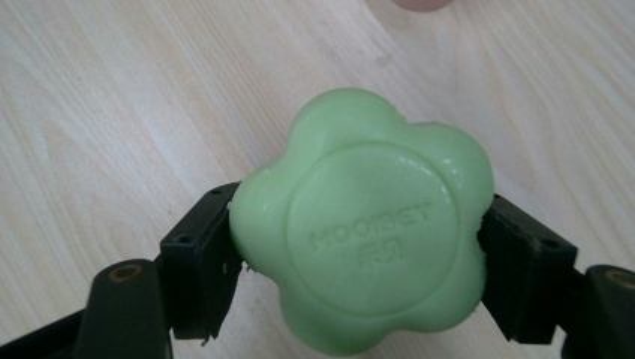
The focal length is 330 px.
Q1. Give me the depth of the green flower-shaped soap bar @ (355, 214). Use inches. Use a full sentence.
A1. The estimated depth of the green flower-shaped soap bar @ (355, 214) from the camera is 2.6 in.

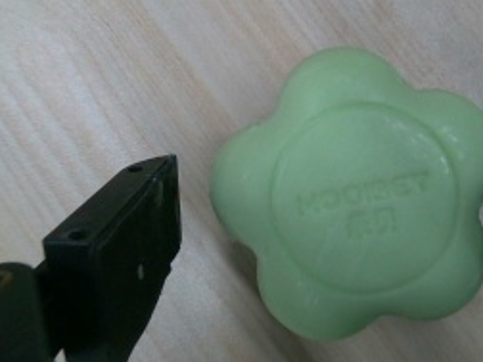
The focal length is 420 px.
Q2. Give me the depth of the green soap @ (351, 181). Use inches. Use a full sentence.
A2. The estimated depth of the green soap @ (351, 181) from the camera is 3.3 in.

